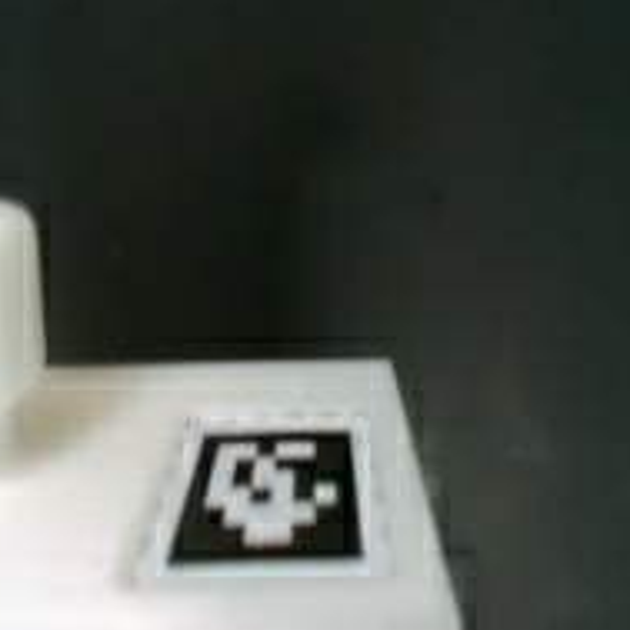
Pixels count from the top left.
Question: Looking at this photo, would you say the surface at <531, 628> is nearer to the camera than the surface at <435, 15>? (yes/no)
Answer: no

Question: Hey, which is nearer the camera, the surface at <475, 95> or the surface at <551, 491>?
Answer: the surface at <475, 95>

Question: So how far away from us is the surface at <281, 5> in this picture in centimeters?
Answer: 12 centimeters

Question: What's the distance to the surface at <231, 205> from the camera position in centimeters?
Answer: 13 centimeters

